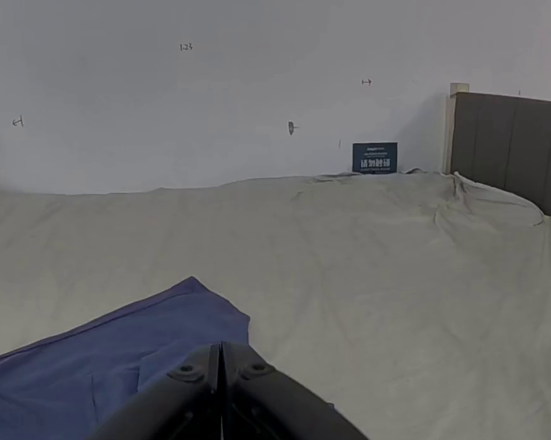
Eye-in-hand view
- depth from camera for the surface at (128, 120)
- 109.9 centimetres.
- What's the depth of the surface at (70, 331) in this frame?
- 43.1 centimetres.
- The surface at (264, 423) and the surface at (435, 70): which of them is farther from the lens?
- The surface at (435, 70).
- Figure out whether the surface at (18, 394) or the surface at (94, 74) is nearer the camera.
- The surface at (18, 394).
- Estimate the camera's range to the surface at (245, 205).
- 95.7 centimetres.
